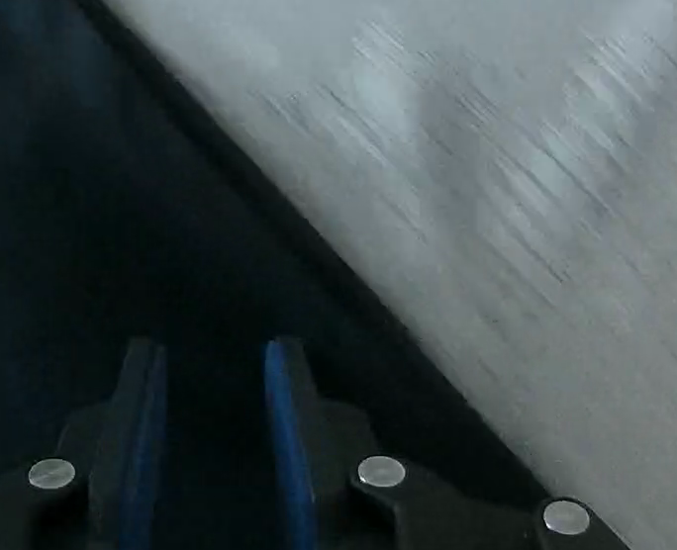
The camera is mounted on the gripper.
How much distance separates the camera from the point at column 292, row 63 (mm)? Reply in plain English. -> The distance from the camera to the point at column 292, row 63 is 182 millimetres.
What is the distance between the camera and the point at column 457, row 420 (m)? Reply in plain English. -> The camera sees the point at column 457, row 420 at a depth of 0.165 metres.
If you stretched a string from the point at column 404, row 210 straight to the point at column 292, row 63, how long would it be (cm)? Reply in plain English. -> The point at column 404, row 210 and the point at column 292, row 63 are 5.7 centimetres apart.
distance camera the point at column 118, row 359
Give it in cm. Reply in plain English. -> The point at column 118, row 359 sits 17.0 centimetres from the camera.
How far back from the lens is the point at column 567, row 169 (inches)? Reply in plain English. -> The estimated depth of the point at column 567, row 169 from the camera is 6.8 inches.
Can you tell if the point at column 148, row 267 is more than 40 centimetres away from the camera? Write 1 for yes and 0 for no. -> 0
